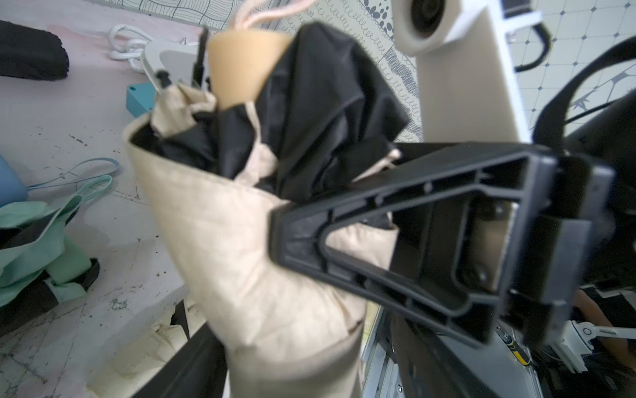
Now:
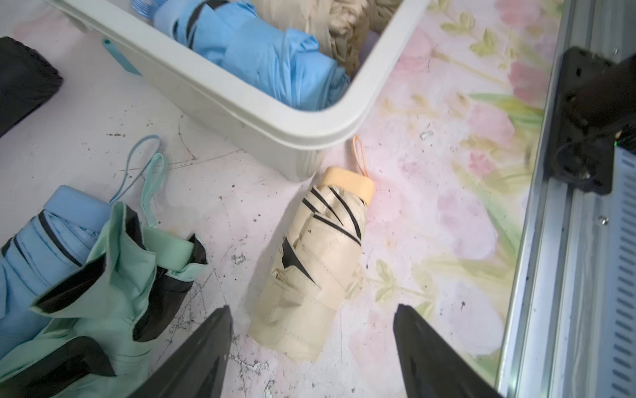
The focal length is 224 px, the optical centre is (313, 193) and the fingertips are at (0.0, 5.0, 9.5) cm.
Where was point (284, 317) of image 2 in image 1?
[146, 370]
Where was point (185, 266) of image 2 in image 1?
[66, 283]
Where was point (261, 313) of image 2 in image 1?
[118, 365]
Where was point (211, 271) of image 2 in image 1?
[80, 305]
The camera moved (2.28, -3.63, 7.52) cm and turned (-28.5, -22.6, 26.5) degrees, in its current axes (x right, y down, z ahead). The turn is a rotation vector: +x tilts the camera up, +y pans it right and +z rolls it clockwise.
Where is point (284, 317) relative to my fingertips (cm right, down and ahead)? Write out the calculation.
In image 1: (146, 370)
Lens distortion: small
Corrected for the turn = (146, 370) rotated by (28.5, 22.6, -26.5) degrees = (318, 243)
Parallax in y = 243 - 317 = -74 px
Pixels from centre = 243 - 193 = 50 px
Depth = (focal length * move down - pixels from centre * move ahead) / parallax = (224 * (-3.63) - 50 * 7.52) / (-74) = (-813.12 - 376) / (-74) = -1189.12 / (-74) = 16.1 cm
Right of the camera: about -2.1 cm
Down from the camera: about 8.4 cm
Offset = (right, down, depth) - fingertips = (-2.1, 8.4, 16.1) - (0.0, 5.0, 9.5) = (-2.1, 3.4, 6.6) cm
Between the fingers? no
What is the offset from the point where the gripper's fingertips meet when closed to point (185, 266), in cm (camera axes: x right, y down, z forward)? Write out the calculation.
In image 1: (66, 283)
Lens distortion: small
Corrected for the turn = (66, 283) rotated by (28.5, 22.6, -26.5) degrees = (243, 214)
Parallax in x = 243 - 185 = 58 px
Pixels from centre = 243 - 313 = -70 px
Depth = (focal length * move right - pixels from centre * move ahead) / parallax = (224 * 2.28 - (-70) * 7.52) / 58 = (510.72 - (-526.4)) / 58 = 1037.12 / 58 = 17.9 cm
Right of the camera: about -10.3 cm
Down from the camera: about 5.5 cm
Offset = (right, down, depth) - fingertips = (-10.3, 5.5, 17.9) - (0.0, 5.0, 9.5) = (-10.3, 0.5, 8.4) cm
Between the fingers? no
